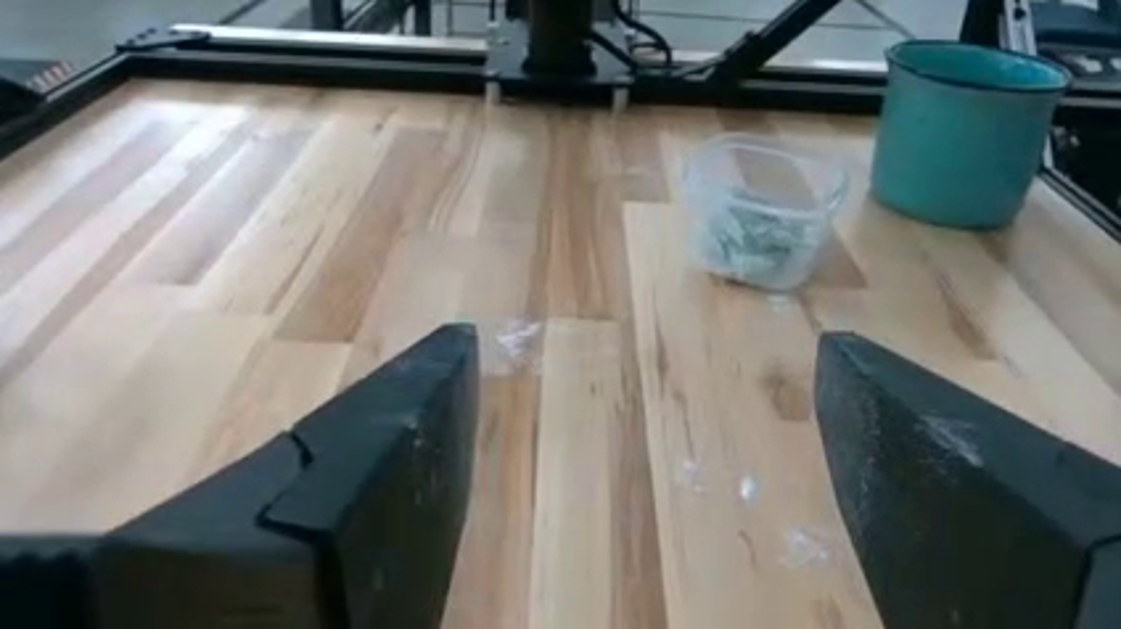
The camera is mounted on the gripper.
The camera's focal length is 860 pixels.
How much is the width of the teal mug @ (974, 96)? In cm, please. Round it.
10 cm

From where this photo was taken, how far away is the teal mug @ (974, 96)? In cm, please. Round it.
51 cm

